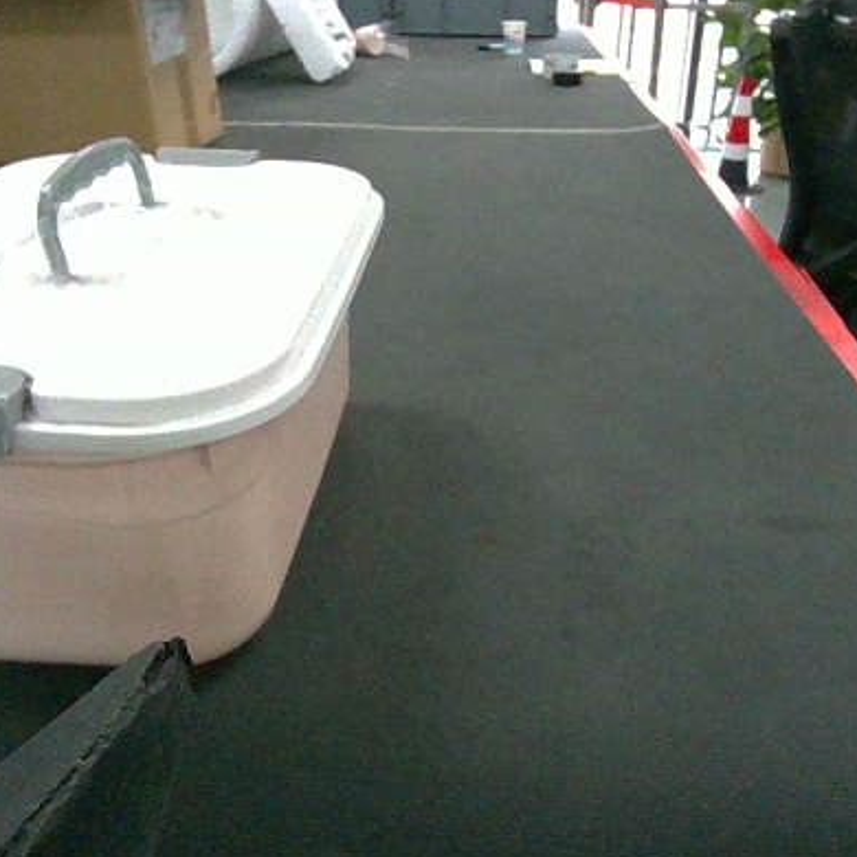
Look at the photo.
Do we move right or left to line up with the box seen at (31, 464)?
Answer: left
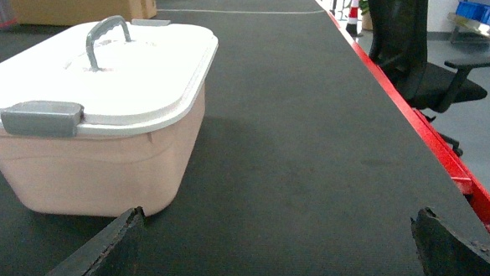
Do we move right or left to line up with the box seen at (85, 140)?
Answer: left
